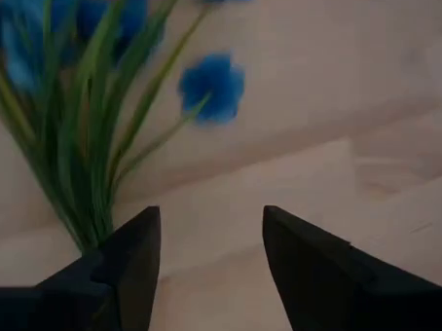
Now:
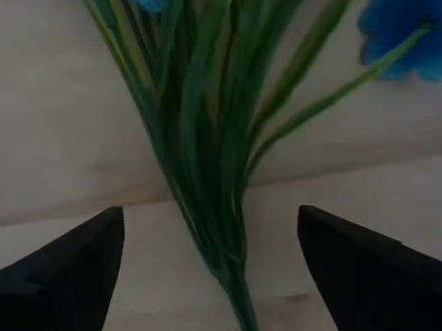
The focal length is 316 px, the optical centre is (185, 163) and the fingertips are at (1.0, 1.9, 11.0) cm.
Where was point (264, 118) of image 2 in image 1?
[118, 157]
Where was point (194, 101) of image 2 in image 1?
[68, 150]
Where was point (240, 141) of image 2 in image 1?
[103, 173]
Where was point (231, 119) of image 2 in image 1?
[94, 159]
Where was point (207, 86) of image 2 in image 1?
[75, 137]
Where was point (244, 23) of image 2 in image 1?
[95, 96]
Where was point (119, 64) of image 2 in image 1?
[7, 126]
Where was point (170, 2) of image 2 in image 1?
[45, 84]
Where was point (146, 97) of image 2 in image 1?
[32, 150]
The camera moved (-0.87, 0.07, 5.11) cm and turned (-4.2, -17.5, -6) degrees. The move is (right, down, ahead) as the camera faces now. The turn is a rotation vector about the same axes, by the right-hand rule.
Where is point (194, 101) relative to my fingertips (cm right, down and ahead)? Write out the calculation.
Match in image 1: (68, 150)
Lens distortion: small
Without the rotation = (68, 150) rotated by (4.2, 17.5, 6) degrees = (172, 121)
Disparity in x = 172 - 194 = -22 px
Pixels from centre = 172 - 185 = -13 px
Depth = (focal length * move right - pixels from centre * move ahead) / disparity = (316 * (-0.87) - (-13) * 5.11) / (-22) = (-274.92 - (-66.43)) / (-22) = -208.49 / (-22) = 9.5 cm
Right of the camera = (x - centre x) * depth / focal length = (194 - 185) * 9.5 / 316 = 0.3 cm
Down from the camera = (y - centre y) * depth / focal length = (101 - 163) * 9.5 / 316 = -1.9 cm
From the fingertips = (right, down, depth) - fingertips = (0.3, -1.9, 9.5) - (1.0, 1.9, 11.0) = (-0.7, -3.8, -1.5) cm
Between the fingers? no
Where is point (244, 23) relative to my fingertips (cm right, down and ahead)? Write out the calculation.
Match in image 1: (95, 96)
Lens distortion: small
Without the rotation = (95, 96) rotated by (4.2, 17.5, 6) degrees = (201, 70)
Disparity in y = 70 - 23 = 47 px
Pixels from centre = 70 - 163 = -93 px
Depth = (focal length * move down - pixels from centre * move ahead) / disparity = (316 * 0.07 - (-93) * 5.11) / 47 = (22.12 - (-475.23)) / 47 = 497.35 / 47 = 10.6 cm
Right of the camera = (x - centre x) * depth / focal length = (244 - 185) * 10.6 / 316 = 2.0 cm
Down from the camera = (y - centre y) * depth / focal length = (23 - 163) * 10.6 / 316 = -4.7 cm
From the fingertips = (right, down, depth) - fingertips = (2.0, -4.7, 10.6) - (1.0, 1.9, 11.0) = (1.0, -6.6, -0.4) cm
Between the fingers? no
